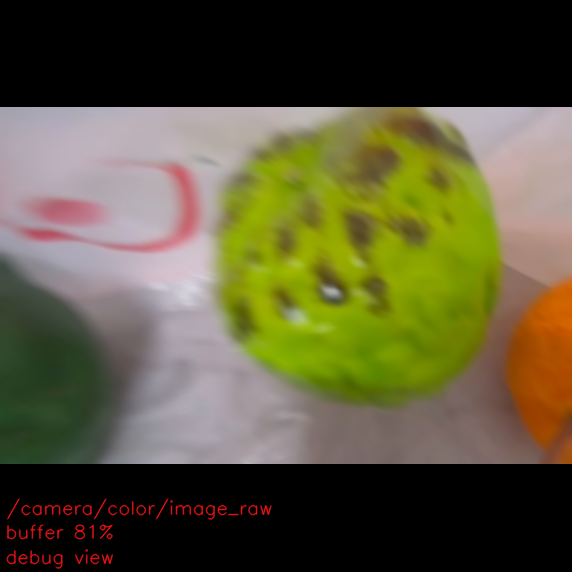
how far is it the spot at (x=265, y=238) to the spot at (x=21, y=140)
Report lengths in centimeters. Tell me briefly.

Somewhere around 15.3 centimetres.

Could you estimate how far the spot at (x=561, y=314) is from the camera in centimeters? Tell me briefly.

8.8 centimetres or so.

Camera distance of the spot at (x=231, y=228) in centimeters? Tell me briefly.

The depth is 9.4 centimetres.

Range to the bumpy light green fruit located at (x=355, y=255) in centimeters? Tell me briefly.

The depth is 6.8 centimetres.

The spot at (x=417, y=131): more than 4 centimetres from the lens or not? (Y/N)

Y.

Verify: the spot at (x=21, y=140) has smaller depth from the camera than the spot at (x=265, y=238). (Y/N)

N.

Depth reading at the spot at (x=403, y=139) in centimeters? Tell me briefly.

Close to 7.4 centimetres.

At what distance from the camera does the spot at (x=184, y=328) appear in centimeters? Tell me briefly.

Close to 14.9 centimetres.

